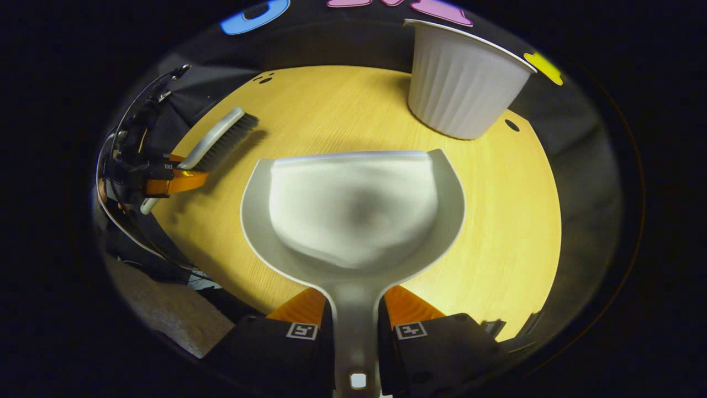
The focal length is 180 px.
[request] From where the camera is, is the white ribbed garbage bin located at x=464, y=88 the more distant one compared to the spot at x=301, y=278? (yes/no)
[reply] yes
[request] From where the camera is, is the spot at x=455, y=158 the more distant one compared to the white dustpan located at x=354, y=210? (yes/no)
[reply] yes
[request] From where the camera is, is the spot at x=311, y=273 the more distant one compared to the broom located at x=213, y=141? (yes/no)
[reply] no
